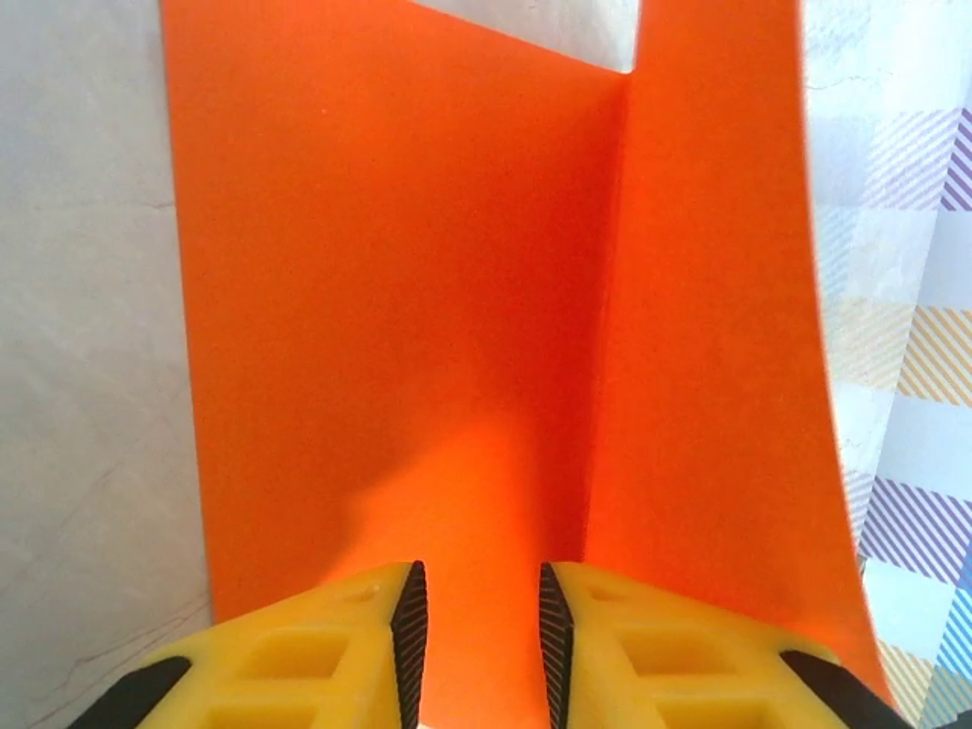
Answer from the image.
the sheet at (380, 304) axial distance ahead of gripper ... 2 cm
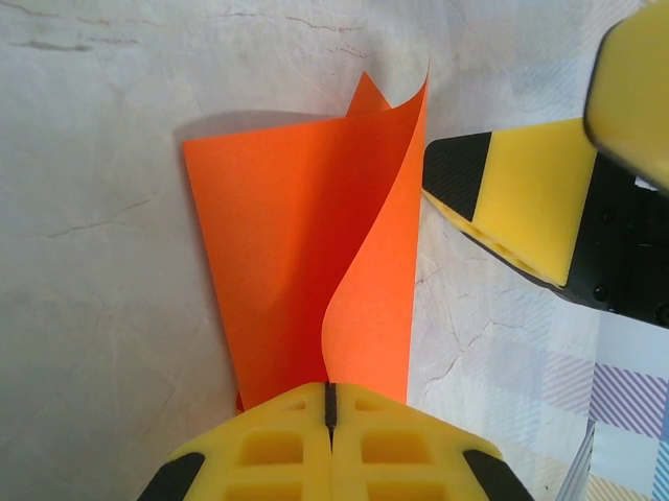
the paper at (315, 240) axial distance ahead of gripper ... 2 cm
